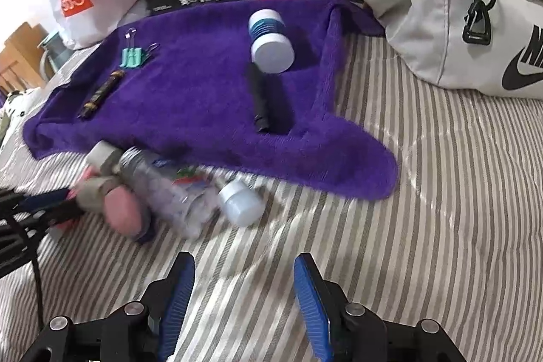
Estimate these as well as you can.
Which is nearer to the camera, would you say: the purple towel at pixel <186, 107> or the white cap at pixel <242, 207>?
the white cap
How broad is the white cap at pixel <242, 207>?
2.8 centimetres
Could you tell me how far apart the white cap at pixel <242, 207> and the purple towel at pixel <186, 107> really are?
12.6 centimetres
